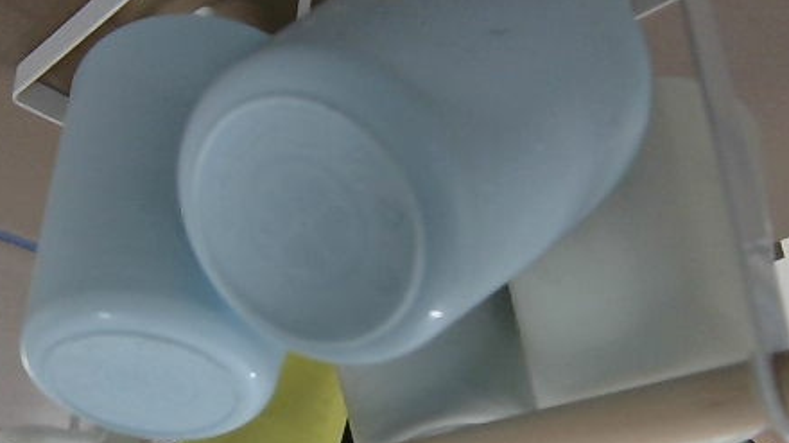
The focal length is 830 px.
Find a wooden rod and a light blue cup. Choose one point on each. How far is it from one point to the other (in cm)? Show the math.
Wooden rod: pixel (705, 406), depth ~ 15.8 cm
Light blue cup: pixel (131, 341), depth ~ 16.9 cm
Gap in the image plane ~ 11.2 cm
Depth gap = 16.9 - 15.8 = 1.1 cm
Total distance = sqrt(gap in the image plane**2 + depth gap**2) = sqrt(11.2**2 + 1.1**2) = 11.3 cm
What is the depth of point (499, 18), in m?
0.146
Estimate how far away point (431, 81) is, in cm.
12.9
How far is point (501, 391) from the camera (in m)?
0.234
